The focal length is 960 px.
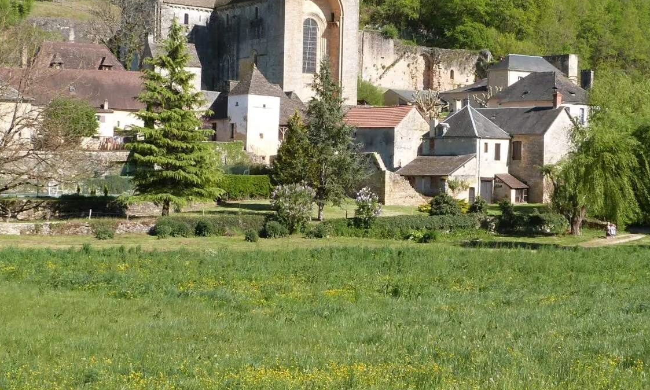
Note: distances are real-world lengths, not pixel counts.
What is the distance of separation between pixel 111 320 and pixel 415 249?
1612 cm

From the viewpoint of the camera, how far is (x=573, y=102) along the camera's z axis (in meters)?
69.4

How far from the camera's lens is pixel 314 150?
46.2 m

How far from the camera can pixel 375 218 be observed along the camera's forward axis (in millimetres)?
42166

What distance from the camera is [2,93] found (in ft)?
158

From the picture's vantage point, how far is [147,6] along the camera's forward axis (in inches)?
3162

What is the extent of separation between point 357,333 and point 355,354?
89.3 inches

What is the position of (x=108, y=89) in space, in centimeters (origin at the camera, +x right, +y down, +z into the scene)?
(-1464, -717, 6668)

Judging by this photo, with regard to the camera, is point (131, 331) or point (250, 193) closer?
point (131, 331)

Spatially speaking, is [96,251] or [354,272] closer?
[354,272]

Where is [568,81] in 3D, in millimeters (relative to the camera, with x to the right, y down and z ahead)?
(19553, -9118, 76216)

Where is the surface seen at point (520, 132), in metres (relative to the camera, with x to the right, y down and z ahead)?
(11.70, -3.74, 57.01)

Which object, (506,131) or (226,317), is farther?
(506,131)

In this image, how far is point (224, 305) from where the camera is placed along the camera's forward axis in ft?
60.1

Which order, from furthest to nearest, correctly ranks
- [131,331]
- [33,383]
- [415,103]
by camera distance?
[415,103] → [131,331] → [33,383]

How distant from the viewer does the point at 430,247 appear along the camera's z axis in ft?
113

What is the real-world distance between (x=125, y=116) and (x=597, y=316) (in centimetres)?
5422

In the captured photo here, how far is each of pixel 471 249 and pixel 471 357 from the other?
21.2 m

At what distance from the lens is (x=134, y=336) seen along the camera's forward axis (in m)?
13.9

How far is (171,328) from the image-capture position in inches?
591

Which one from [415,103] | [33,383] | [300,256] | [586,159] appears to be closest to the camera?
[33,383]

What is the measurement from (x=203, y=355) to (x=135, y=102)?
55853 millimetres

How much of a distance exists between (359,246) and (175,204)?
12.6 metres
